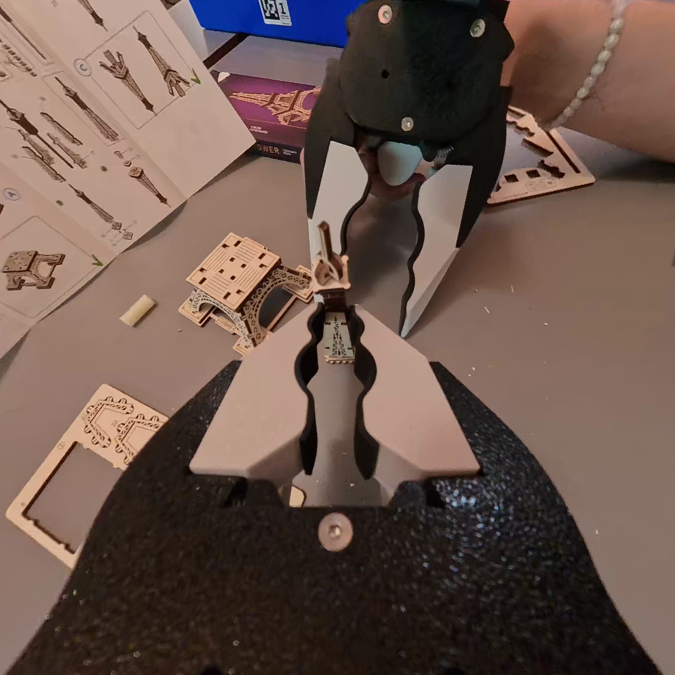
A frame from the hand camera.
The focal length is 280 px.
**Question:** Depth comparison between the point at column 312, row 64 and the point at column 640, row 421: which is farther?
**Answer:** The point at column 312, row 64

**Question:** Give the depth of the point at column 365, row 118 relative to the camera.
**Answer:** Approximately 14.0cm

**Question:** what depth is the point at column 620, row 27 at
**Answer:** Approximately 16.1cm

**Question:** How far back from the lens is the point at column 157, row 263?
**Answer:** Approximately 24.6cm

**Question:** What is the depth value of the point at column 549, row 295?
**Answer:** Approximately 20.2cm

